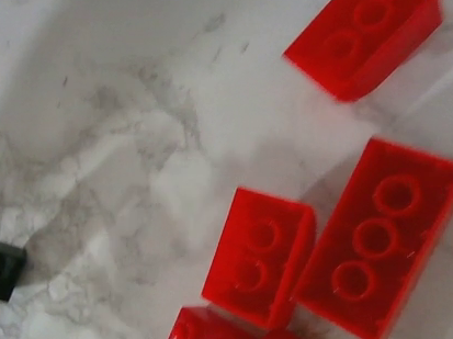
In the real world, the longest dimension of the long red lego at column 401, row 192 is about 6.3 centimeters.
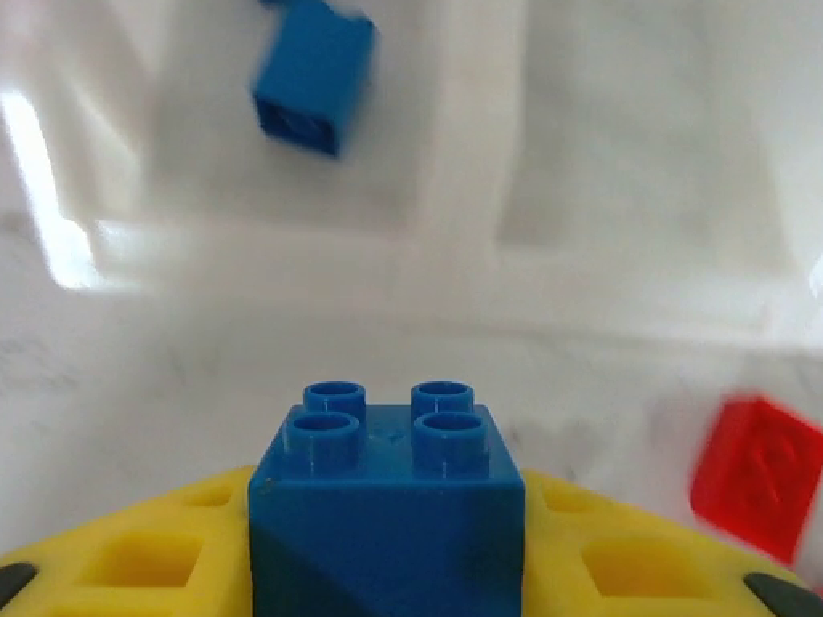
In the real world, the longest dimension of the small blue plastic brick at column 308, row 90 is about 4.7 centimeters.
